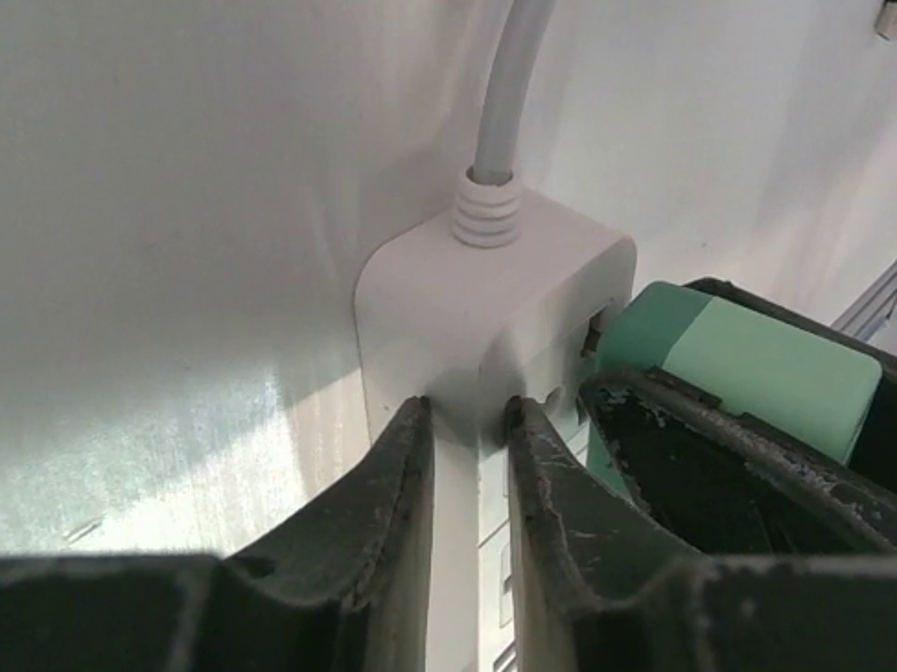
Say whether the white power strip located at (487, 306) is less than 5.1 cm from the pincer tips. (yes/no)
Yes

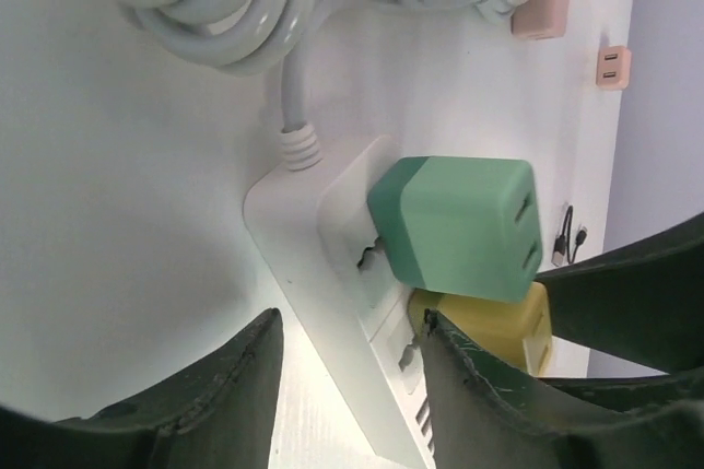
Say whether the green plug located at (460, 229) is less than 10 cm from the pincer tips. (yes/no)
Yes

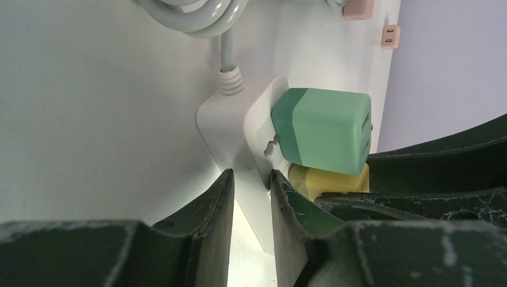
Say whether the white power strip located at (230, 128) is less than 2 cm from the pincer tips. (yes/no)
No

